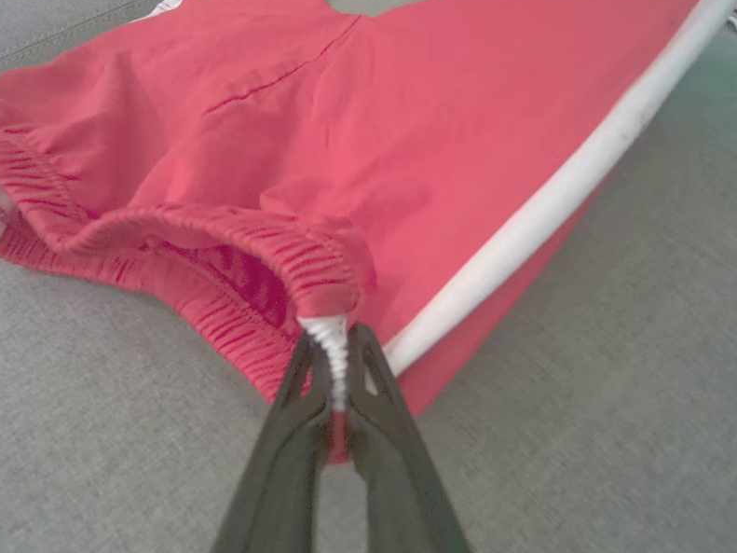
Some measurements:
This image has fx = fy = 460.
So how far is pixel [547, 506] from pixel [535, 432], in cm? Roughly 2.2 cm
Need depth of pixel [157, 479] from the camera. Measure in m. Roughly 0.132 m
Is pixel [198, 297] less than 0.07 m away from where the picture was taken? No
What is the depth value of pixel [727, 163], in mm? Roughly 225 mm
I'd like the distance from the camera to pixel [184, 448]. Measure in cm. Roughly 13.7 cm
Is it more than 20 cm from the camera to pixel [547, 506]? No
